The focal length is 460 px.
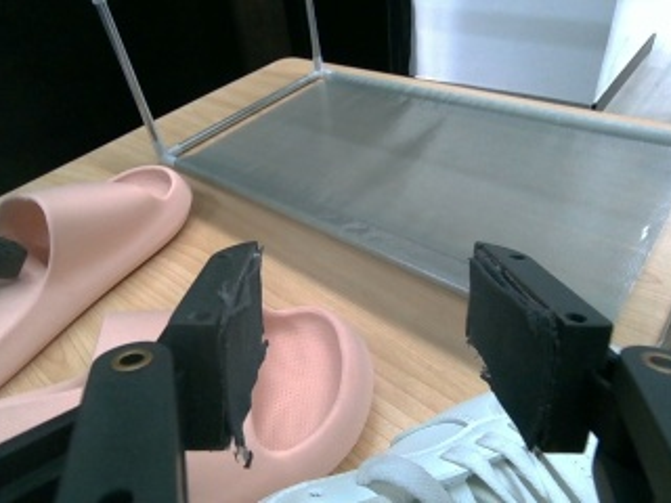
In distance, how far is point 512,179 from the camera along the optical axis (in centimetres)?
39.1

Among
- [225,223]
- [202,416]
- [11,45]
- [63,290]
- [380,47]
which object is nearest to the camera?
[202,416]

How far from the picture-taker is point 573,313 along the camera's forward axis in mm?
72

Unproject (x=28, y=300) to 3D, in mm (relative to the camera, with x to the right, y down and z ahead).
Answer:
(-211, 34, 307)

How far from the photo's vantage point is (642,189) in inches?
14.15

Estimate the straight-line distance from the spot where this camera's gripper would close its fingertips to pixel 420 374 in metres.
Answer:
0.17

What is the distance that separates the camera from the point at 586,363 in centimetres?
7.1

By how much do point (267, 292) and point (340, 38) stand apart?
133.0 cm

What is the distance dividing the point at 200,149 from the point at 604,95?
5.584 feet

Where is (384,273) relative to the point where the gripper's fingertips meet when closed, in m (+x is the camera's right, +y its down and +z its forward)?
(0.029, 0.010, 0.218)

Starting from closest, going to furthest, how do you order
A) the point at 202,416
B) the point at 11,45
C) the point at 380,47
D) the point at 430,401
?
the point at 202,416, the point at 430,401, the point at 11,45, the point at 380,47

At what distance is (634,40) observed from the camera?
1754 mm

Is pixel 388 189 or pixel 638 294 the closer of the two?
pixel 638 294

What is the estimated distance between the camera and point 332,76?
61.4cm

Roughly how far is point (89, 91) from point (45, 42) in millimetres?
143

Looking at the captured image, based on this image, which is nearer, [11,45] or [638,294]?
[638,294]

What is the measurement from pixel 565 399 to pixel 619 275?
0.27m

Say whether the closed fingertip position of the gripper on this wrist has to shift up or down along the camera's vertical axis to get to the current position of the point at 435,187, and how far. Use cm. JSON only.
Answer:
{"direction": "up", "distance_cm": 6.2}

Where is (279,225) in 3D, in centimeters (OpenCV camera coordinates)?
(-4.7, -2.2, 38.8)

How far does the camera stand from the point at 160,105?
51.52 inches

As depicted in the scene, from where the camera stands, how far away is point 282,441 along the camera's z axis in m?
0.24

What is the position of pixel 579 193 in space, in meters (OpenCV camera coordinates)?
(0.195, -0.046, 0.366)

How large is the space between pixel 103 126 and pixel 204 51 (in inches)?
14.55

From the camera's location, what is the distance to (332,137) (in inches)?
19.20

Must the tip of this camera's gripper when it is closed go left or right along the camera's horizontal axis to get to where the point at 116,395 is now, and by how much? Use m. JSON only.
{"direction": "left", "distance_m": 0.035}

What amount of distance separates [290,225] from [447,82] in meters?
1.71
